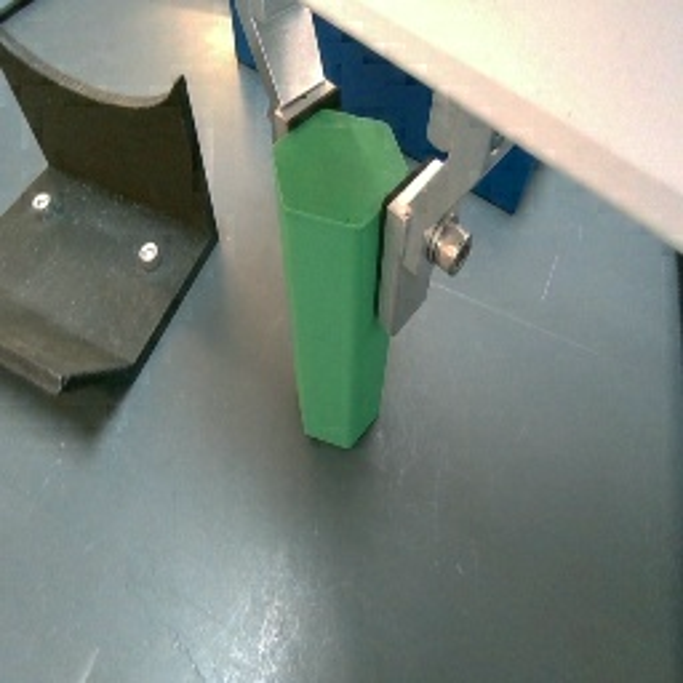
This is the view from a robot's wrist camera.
more distant of the spot at pixel column 246, row 281 / the spot at pixel column 68, row 438: The spot at pixel column 246, row 281
camera-to-spot at pixel column 574, row 246 distance: 0.245 meters
camera depth of the spot at pixel column 486, row 558: 0.169 meters
farther one between the spot at pixel column 529, row 110 and the spot at pixel column 412, row 164: The spot at pixel column 412, row 164
the spot at pixel column 606, row 374 distance to camera: 0.207 meters
measured distance the spot at pixel column 606, row 374 to the spot at pixel column 246, row 281: 0.190 meters
